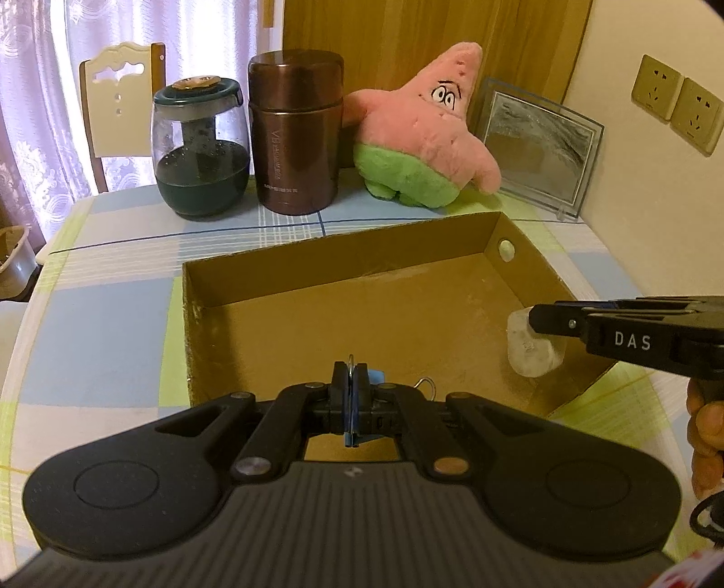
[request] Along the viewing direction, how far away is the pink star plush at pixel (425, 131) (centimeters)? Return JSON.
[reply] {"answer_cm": 35.5}
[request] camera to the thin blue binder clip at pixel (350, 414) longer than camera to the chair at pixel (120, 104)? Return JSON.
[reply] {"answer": false}
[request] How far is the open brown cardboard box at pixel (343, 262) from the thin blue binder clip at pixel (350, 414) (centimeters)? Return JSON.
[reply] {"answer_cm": 22.9}
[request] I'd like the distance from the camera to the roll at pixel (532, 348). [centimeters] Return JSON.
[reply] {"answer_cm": 20.7}
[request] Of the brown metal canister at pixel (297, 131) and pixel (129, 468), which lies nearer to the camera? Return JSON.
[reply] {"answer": "pixel (129, 468)"}
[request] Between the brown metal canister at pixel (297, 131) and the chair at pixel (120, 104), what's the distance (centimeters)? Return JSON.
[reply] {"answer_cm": 86.6}
